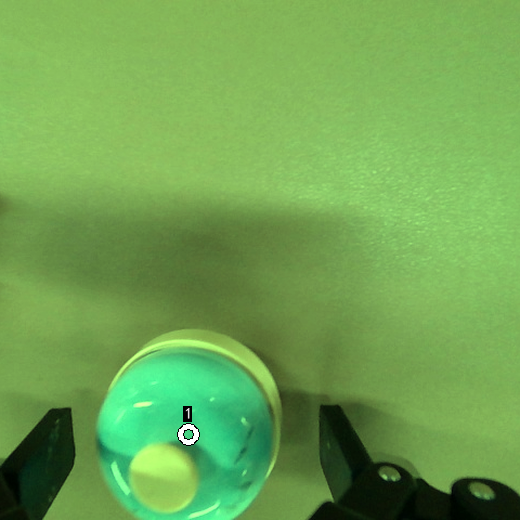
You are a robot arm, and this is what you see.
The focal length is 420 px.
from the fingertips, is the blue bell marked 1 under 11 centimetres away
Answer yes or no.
yes
